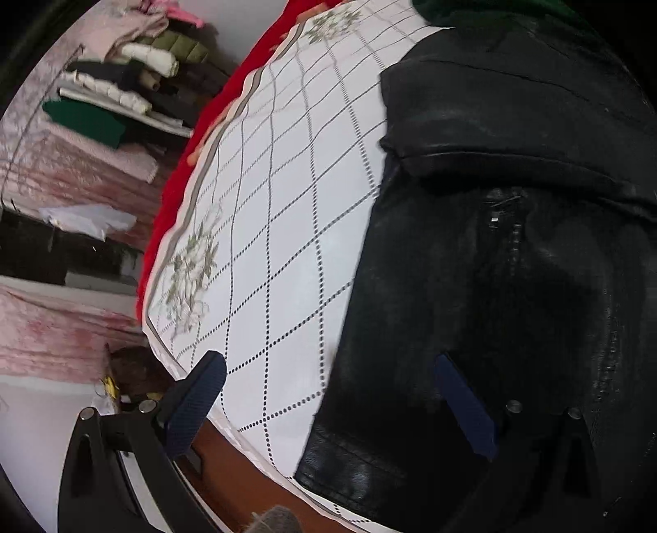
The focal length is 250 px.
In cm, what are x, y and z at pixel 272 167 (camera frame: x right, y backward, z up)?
(-7.0, -27.6, 13.3)

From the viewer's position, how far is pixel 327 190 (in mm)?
216

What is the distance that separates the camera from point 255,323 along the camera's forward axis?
22.3 centimetres

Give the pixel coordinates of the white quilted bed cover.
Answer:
(279, 230)

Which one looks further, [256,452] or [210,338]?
[210,338]

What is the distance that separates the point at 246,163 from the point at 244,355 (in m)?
0.25

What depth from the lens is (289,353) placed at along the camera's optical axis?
0.19m

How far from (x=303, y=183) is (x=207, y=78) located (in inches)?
71.17

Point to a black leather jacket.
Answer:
(513, 246)

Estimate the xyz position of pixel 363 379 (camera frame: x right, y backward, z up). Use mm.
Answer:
(19, -139, -60)

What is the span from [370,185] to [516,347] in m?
0.16

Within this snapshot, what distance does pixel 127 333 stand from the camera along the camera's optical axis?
4.294ft

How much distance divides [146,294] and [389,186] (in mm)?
437

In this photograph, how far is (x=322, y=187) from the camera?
22.0 cm

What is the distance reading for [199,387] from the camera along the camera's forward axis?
81 millimetres

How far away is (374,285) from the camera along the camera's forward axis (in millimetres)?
152

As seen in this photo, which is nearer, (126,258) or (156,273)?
(156,273)

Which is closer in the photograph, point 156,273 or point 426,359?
point 426,359

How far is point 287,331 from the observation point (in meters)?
0.20
